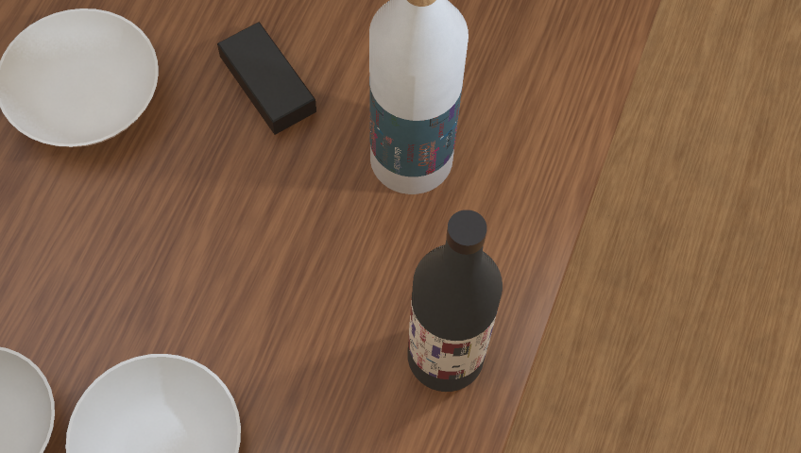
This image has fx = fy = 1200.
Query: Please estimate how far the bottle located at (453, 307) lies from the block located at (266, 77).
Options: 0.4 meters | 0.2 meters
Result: 0.4 meters
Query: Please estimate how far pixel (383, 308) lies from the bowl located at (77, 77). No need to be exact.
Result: 0.4 meters
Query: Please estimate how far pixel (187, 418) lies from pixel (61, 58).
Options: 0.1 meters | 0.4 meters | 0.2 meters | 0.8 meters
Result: 0.4 meters
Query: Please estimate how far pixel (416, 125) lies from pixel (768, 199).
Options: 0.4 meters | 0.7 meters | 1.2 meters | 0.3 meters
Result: 1.2 meters
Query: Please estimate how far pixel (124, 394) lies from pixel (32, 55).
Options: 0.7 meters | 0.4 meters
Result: 0.4 meters
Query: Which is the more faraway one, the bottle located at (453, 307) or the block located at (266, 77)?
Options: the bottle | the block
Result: the block
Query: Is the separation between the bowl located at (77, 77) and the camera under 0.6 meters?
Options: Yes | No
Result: No
